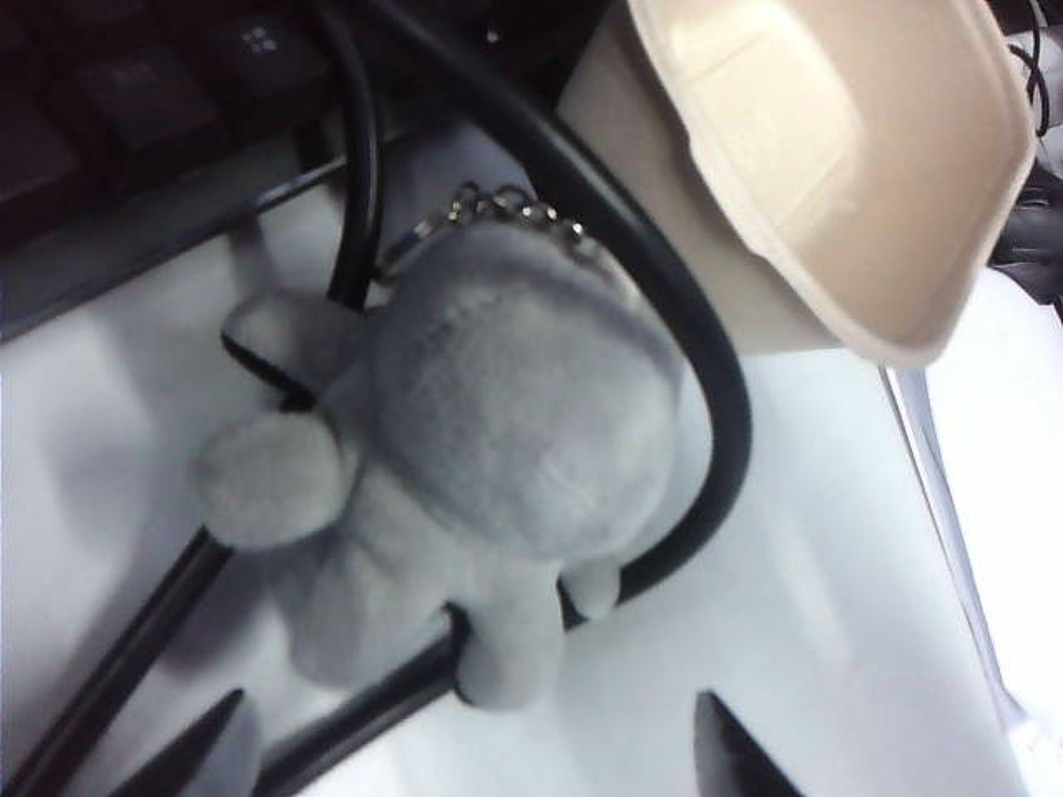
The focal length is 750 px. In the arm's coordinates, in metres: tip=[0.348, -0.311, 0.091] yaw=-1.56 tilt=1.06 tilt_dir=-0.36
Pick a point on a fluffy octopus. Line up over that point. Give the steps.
Fluffy octopus: pixel (500, 432)
Going straight down, the gripper lands at: (309, 717)
Gap right in the picture ≈ -0.001 m
Gap up in the picture ≈ 0.036 m
Picture right, in the arm's axes = (cos(yaw), sin(yaw)) = (cos(-1.56), sin(-1.56)) = (0.011, -1.000)
Picture up, in the arm's axes = (-sin(yaw), cos(yaw)) = (1.000, 0.011)
Move = gap right * picture right + gap up * picture up = -0.001 * (0.011, -1.000) + 0.036 * (1.000, 0.011) = (0.036, 0.001) m
Goal = tip + move = (0.348, -0.311) + (0.036, 0.001) = (0.384, -0.310) m
Length of the move = sqrt(0.036^2 + 0.001^2) = 0.036 m
Lined up before moving (within 0.02 m)? 0.036 >= 0.02, so no
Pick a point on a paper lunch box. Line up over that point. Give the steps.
Paper lunch box: pixel (897, 249)
Going straight down, the gripper lands at: (309, 717)
Gap right in the picture ≈ 0.128 m
Gap up in the picture ≈ 0.127 m
Picture right, in the arm's axes = (cos(yaw), sin(yaw)) = (cos(-1.56), sin(-1.56)) = (0.011, -1.000)
Picture up, in the arm's axes = (-sin(yaw), cos(yaw)) = (1.000, 0.011)
Move = gap right * picture right + gap up * picture up = 0.128 * (0.011, -1.000) + 0.127 * (1.000, 0.011) = (0.128, -0.127) m
Goal = tip + move = (0.348, -0.311) + (0.128, -0.127) = (0.476, -0.438) m
Length of the move = sqrt(0.128^2 + (-0.127)^2) = 0.180 m
Lined up before moving (within 0.02 m)? 0.180 >= 0.02, so no
